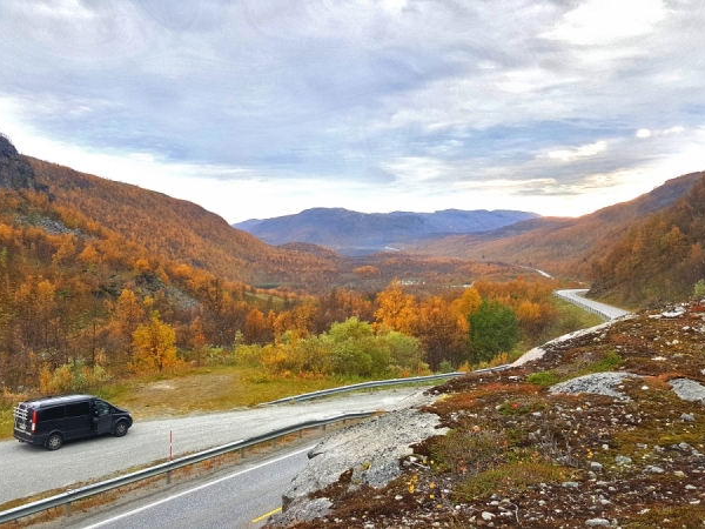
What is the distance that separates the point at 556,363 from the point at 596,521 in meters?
9.97

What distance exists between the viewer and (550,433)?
31.0 feet

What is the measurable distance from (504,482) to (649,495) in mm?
1848

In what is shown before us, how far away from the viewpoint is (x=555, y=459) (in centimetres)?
844

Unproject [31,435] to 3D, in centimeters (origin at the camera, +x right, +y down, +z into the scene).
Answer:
(-1259, 671, 1817)

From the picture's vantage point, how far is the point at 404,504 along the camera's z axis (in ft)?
24.9

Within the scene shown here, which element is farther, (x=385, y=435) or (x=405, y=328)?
(x=405, y=328)

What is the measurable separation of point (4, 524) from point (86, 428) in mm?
8157

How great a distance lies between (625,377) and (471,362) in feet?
227

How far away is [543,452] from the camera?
879 cm

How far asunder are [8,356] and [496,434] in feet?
259

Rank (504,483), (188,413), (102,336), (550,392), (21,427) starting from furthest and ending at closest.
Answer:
1. (102,336)
2. (188,413)
3. (21,427)
4. (550,392)
5. (504,483)

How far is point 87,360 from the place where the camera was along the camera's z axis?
62701 mm

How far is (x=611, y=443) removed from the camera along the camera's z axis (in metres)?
8.84

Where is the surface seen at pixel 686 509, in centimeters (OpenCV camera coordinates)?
(399, 295, 620)

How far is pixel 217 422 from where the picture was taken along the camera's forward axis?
23.1 meters

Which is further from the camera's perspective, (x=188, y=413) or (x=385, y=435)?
(x=188, y=413)

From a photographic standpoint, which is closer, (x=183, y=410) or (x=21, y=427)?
(x=21, y=427)

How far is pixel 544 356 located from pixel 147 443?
51.2 feet

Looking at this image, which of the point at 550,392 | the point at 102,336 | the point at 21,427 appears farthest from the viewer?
the point at 102,336

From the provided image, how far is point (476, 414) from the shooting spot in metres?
11.2

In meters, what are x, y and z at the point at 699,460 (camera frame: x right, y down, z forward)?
(5.22, 2.97, 7.82)

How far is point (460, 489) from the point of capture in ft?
25.6
